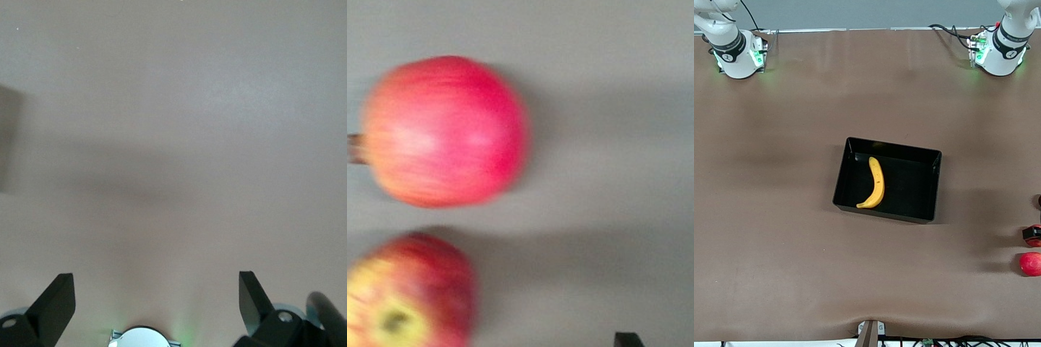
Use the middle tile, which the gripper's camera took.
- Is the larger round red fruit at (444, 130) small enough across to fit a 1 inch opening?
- no
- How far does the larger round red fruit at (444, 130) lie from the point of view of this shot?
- I'd estimate 19.0 centimetres.
